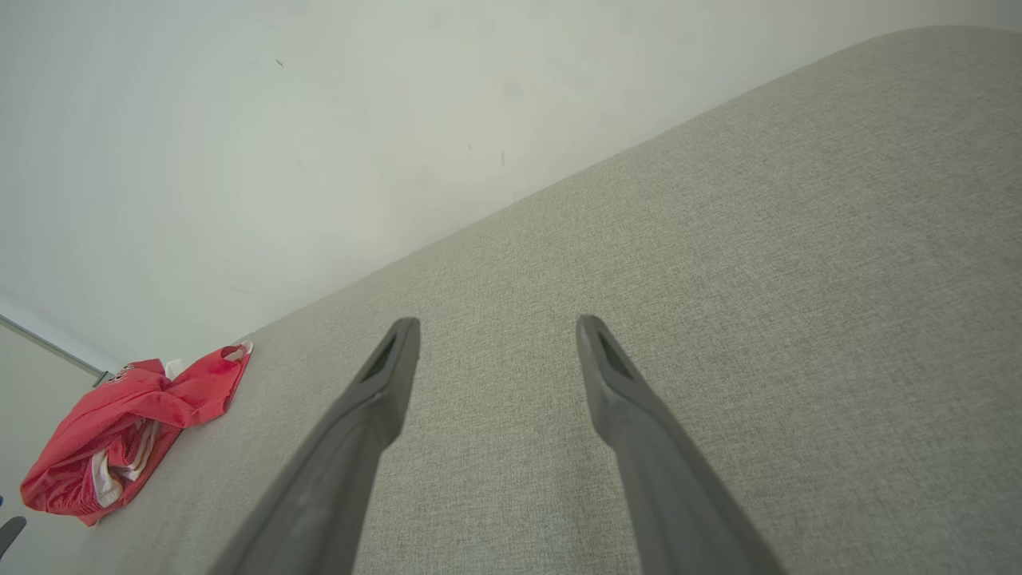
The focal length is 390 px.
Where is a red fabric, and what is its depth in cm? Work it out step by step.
Location: (140, 396)
Edges: (98, 387), (163, 456)
Size in the image = √((163 - 98)² + (456 - 387)²) = 95 px
True size ≈ 10.3 cm
Distance = focal length · true size / size in the image = 390 · 10.3 / 95 = 42.3 cm
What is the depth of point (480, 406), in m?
0.236
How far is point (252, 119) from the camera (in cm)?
51.7
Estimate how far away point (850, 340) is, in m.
0.164
